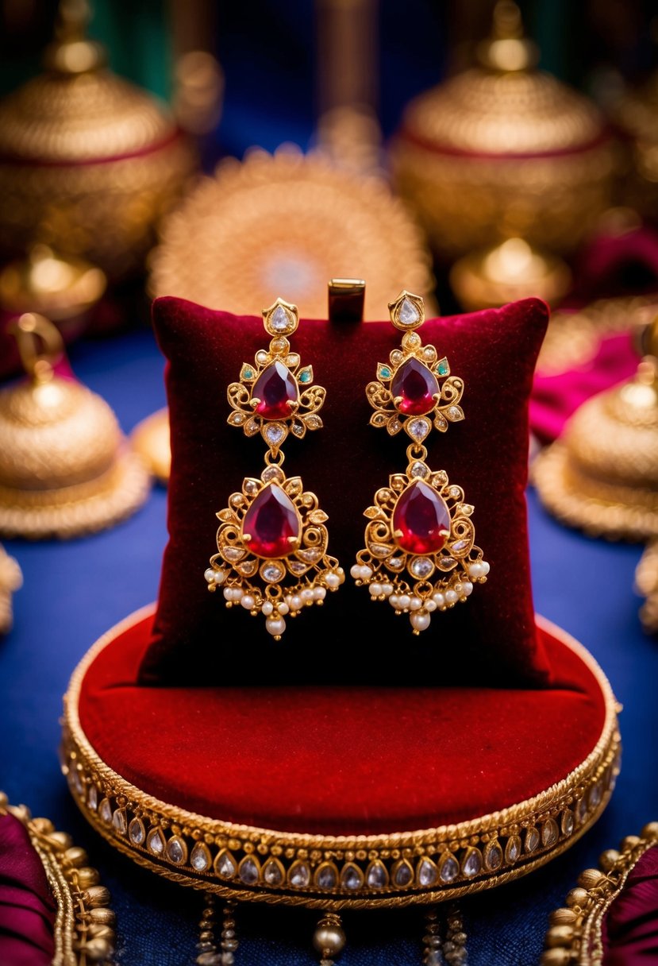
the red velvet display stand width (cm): 13.0
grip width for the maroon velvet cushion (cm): 9.2
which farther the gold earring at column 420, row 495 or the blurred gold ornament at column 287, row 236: blurred gold ornament
